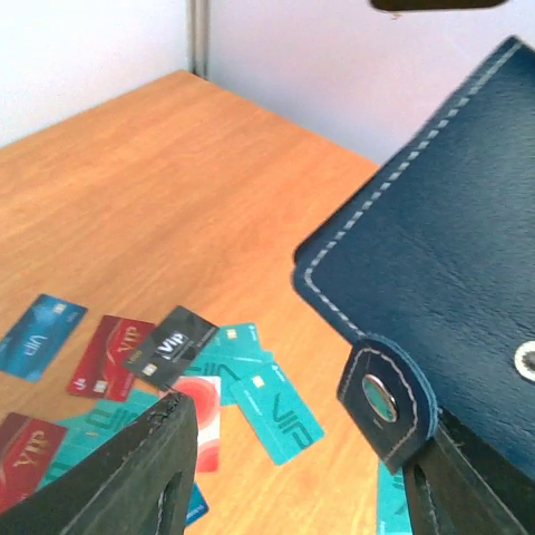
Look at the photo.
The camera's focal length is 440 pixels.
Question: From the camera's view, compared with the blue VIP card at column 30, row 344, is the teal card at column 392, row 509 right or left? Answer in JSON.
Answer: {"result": "right"}

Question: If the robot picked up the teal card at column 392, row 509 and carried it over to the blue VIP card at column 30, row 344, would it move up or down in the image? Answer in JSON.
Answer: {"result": "up"}

